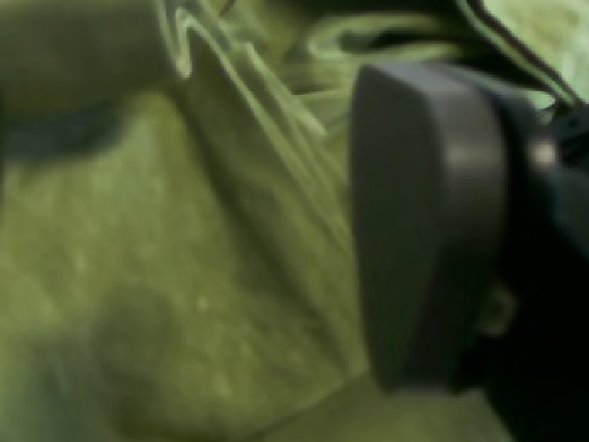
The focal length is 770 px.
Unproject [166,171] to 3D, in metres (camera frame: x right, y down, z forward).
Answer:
(-0.032, -0.012, 0.186)

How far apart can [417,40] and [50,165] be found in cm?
11.7

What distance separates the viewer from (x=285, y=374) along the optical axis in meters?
0.190

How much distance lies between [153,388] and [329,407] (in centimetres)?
4.8

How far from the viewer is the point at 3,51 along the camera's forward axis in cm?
15.6

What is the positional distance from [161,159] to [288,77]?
53mm

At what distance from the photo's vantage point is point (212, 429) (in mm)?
186

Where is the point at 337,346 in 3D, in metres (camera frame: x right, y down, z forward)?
(0.009, 0.029, 0.190)

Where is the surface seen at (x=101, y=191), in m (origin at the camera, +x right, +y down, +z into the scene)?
(-0.046, -0.007, 0.178)

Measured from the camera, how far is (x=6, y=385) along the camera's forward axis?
0.162 m

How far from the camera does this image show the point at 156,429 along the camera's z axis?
0.181 metres

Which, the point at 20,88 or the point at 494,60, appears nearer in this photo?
the point at 20,88

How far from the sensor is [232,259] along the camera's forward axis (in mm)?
189

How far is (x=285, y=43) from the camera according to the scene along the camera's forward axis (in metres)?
0.226

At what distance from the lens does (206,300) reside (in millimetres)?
187

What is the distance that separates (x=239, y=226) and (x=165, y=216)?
18mm

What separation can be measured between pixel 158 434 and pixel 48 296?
1.65 inches

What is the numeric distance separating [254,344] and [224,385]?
1.2 cm

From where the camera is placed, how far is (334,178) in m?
0.196
